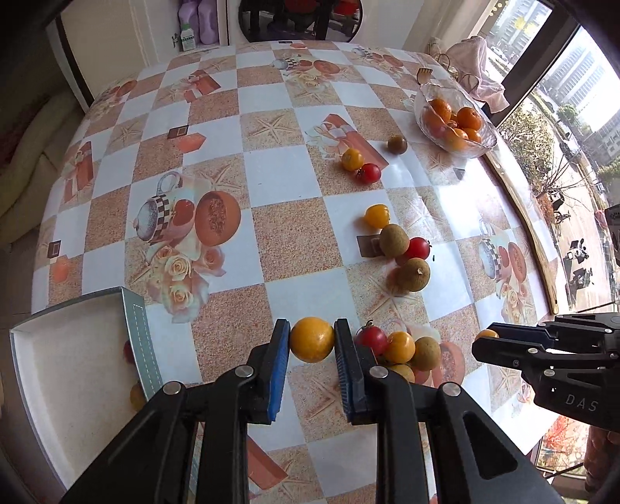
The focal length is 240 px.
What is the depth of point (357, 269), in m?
0.192
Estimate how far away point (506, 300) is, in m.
0.204
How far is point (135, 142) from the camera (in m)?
0.205
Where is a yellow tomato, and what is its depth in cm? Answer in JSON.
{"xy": [311, 339], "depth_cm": 10.5}
